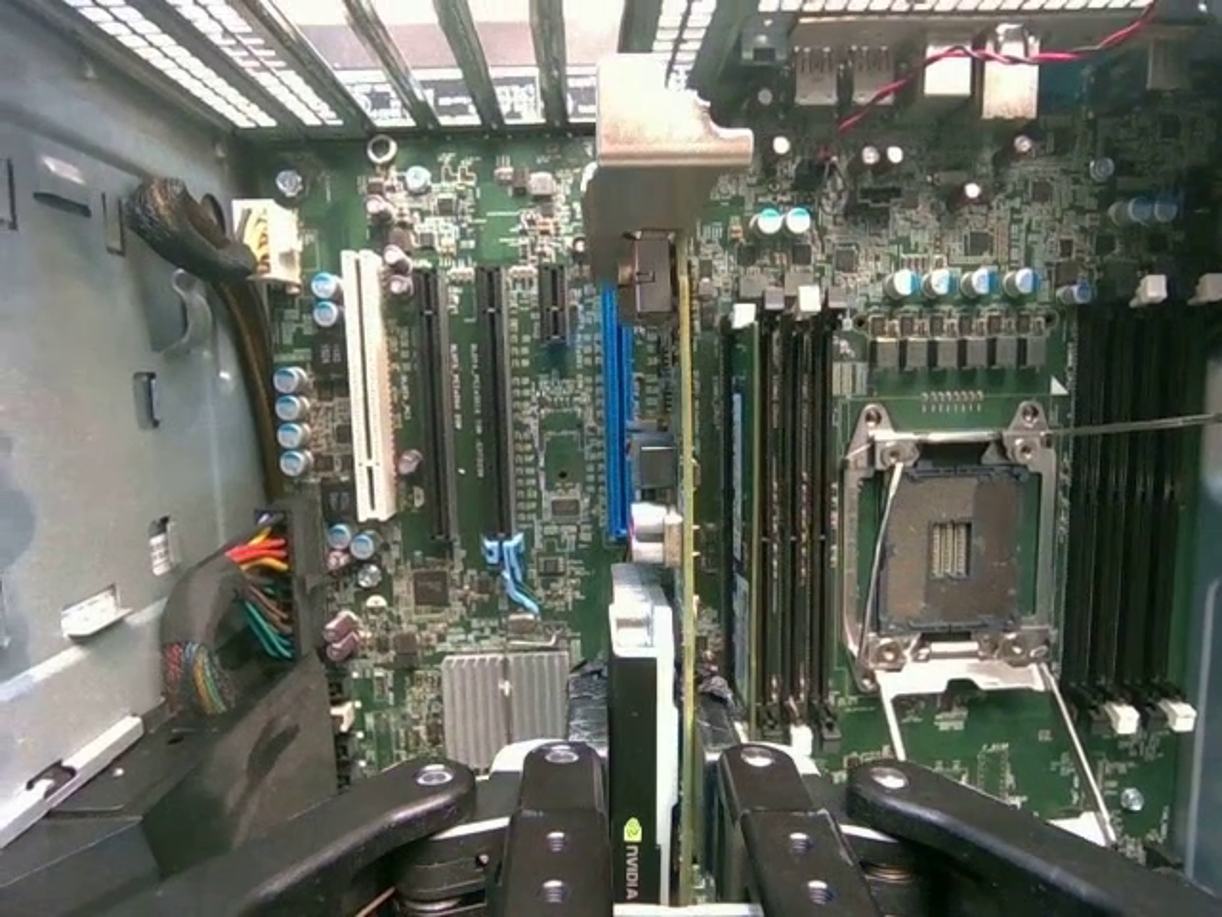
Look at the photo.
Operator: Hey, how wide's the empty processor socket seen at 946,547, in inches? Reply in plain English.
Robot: A grasp on the empty processor socket seen at 946,547 requires a jaw opening of about 2 in.
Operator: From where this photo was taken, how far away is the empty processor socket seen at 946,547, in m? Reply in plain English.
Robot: Seen from the camera, the empty processor socket seen at 946,547 lies at a depth of 0.26 m.
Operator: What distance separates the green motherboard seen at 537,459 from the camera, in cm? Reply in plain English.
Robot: The distance between the lens and the green motherboard seen at 537,459 is 26 cm.
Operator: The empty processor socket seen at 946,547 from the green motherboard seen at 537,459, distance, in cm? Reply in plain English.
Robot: The actual distance between the empty processor socket seen at 946,547 and the green motherboard seen at 537,459 is close to 15 cm.
